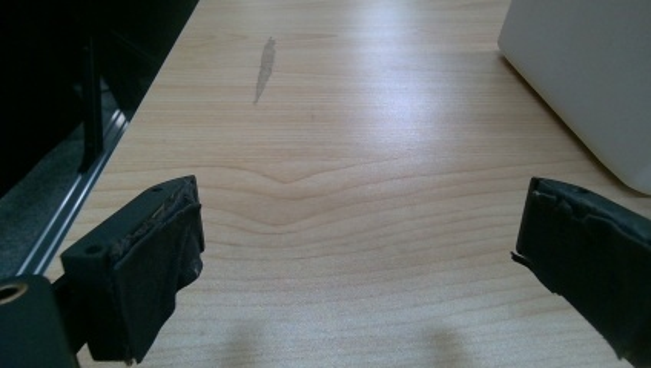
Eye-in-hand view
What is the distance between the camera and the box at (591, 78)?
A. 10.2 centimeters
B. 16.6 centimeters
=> B.
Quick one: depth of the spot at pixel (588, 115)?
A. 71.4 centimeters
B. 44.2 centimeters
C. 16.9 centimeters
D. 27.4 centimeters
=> C.
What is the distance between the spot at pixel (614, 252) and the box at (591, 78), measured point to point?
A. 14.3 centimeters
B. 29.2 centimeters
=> A.
